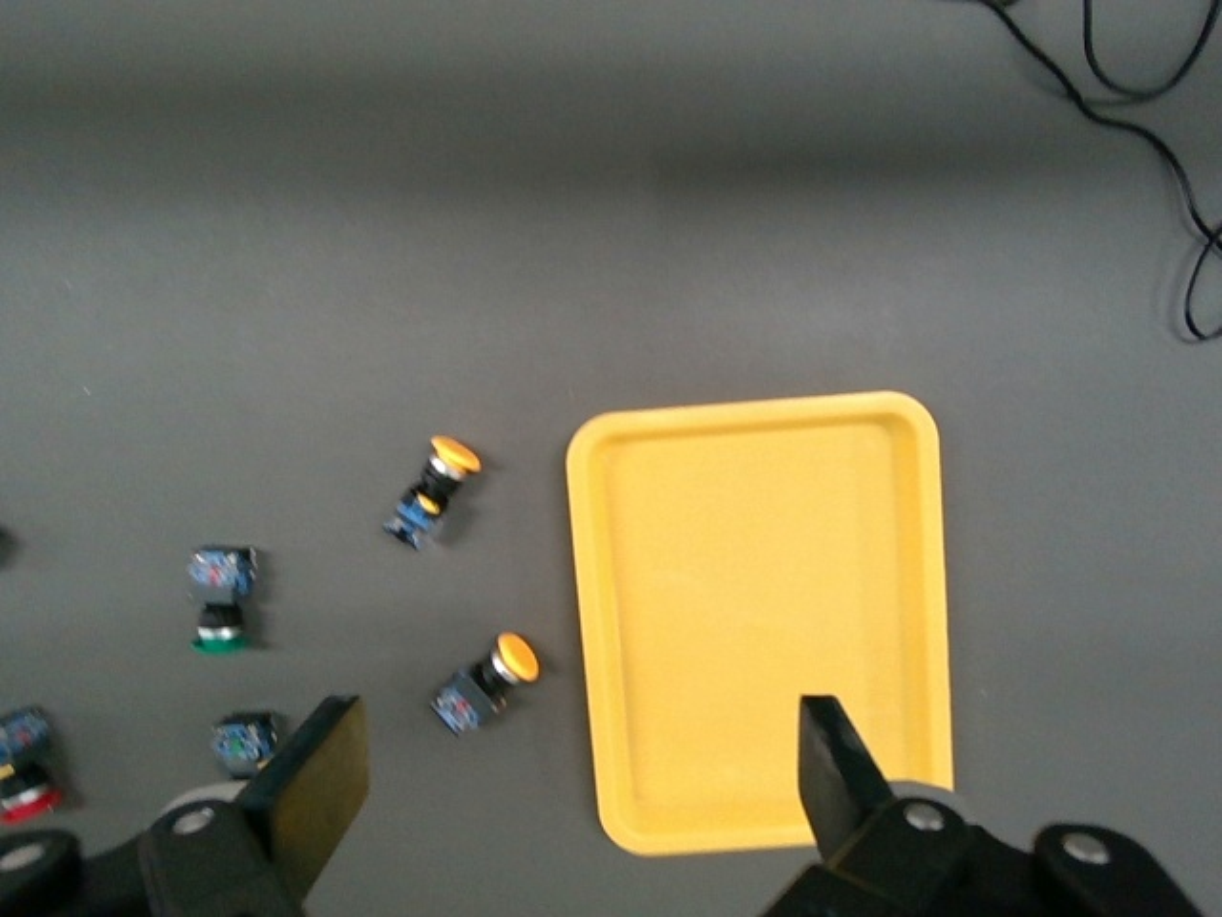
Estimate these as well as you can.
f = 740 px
### Distance of the yellow button @ column 516, row 650 relative to the yellow tray @ column 757, row 539? Answer in a sentence.
The distance separating the yellow tray @ column 757, row 539 and the yellow button @ column 516, row 650 is roughly 0.199 m.

### Set the gripper width for the yellow tray: how wide is it? Answer in a sentence.
For the yellow tray, the width is 0.265 m.

